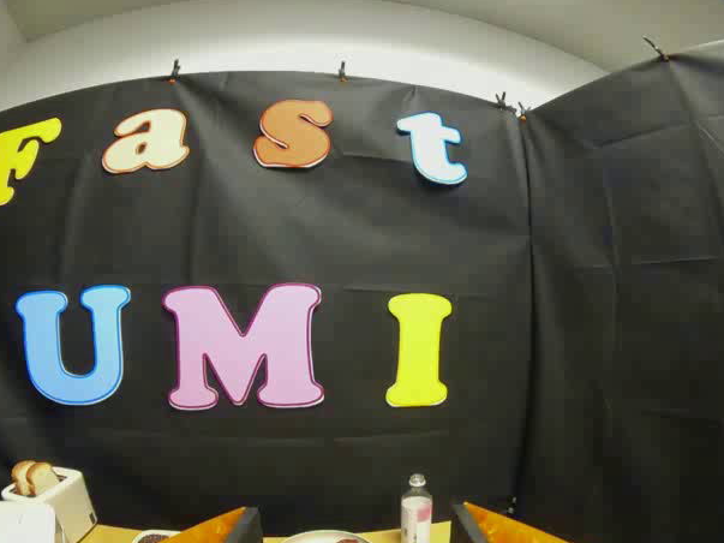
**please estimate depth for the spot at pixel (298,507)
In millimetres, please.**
Approx. 751 mm

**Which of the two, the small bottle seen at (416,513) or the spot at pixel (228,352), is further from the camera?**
The spot at pixel (228,352)

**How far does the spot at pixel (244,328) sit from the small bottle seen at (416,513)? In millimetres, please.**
Approx. 578 mm

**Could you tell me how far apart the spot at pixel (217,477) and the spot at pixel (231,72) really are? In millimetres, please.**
Approx. 1285 mm

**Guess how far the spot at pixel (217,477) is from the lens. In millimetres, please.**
Approx. 729 mm

